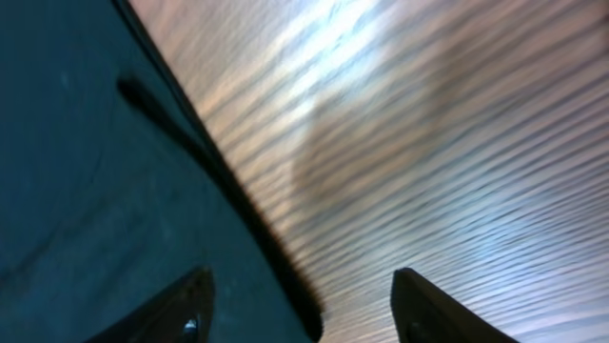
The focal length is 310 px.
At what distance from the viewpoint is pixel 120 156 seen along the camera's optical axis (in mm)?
165

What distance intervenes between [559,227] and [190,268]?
0.595 ft

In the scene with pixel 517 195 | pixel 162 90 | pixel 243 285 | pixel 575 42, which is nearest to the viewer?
pixel 575 42

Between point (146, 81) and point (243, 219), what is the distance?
0.081m

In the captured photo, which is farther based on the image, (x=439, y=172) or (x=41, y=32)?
(x=41, y=32)

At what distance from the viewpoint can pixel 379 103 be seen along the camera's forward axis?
0.121 m

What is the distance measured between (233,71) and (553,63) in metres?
0.117

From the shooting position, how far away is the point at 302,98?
129mm

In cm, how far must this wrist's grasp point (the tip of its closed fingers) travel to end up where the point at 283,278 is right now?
7.8

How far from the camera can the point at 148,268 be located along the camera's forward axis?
0.630 ft

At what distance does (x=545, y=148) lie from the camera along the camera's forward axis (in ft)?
0.364

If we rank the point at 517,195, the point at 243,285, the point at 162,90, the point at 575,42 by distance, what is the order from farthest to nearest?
the point at 243,285
the point at 162,90
the point at 517,195
the point at 575,42

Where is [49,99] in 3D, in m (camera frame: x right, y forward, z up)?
(-0.135, 0.163, 0.038)

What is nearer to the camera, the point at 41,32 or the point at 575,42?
the point at 575,42

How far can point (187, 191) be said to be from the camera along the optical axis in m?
0.161

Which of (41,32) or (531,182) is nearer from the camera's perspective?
(531,182)

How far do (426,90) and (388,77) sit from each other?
1.5 cm

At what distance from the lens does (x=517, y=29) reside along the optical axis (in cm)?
10.0

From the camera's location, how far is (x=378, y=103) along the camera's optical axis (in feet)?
0.398

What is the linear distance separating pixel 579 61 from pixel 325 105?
85mm

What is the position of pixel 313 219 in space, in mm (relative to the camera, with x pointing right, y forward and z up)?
(6, 149, -24)

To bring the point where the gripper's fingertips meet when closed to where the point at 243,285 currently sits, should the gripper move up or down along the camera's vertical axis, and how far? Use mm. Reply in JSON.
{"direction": "down", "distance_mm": 31}

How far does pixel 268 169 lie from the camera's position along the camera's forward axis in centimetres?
14.6

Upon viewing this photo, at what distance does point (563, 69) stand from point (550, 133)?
0.072ft

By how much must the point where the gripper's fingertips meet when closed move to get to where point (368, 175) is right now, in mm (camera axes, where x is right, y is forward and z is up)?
(29, 39, 32)

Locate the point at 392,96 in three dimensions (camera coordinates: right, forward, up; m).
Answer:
(0.035, 0.119, 0.028)

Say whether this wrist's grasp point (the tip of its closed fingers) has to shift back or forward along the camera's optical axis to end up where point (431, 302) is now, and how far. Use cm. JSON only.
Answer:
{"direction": "back", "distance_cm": 2.6}
